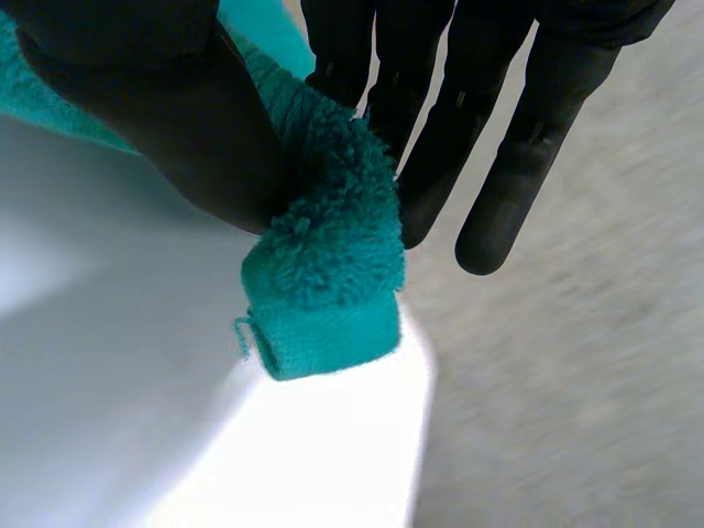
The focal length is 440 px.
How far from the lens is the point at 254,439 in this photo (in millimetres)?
280

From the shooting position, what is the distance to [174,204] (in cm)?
33.0

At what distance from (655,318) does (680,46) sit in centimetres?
31.7

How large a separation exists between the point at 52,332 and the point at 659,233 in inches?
23.97

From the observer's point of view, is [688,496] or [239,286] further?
[688,496]

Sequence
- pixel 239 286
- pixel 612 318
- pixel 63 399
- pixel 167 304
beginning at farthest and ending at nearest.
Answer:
pixel 612 318, pixel 239 286, pixel 167 304, pixel 63 399

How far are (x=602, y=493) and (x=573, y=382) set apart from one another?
19.1 cm

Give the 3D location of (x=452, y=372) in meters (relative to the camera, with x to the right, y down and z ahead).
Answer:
(0.157, 0.168, 0.650)

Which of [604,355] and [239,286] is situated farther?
[604,355]

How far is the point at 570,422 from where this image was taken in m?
0.62

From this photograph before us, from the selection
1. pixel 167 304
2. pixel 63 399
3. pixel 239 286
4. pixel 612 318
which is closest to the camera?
pixel 63 399

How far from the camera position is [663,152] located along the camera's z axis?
0.49 m

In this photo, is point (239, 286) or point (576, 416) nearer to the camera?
point (239, 286)

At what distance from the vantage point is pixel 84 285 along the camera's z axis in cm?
23.6

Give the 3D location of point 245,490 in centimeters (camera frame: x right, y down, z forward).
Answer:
(-6.1, 13.6, 25.6)

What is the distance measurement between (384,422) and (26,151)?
14.25 inches

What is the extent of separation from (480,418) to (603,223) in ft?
1.09

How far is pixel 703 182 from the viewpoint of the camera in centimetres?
49.1

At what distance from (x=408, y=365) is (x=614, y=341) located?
0.911 ft

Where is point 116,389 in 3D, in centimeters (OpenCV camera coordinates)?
(-12.0, 6.7, 22.2)

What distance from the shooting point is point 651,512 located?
2.049 feet

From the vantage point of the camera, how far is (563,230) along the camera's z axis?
548 millimetres

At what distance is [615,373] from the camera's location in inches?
22.90
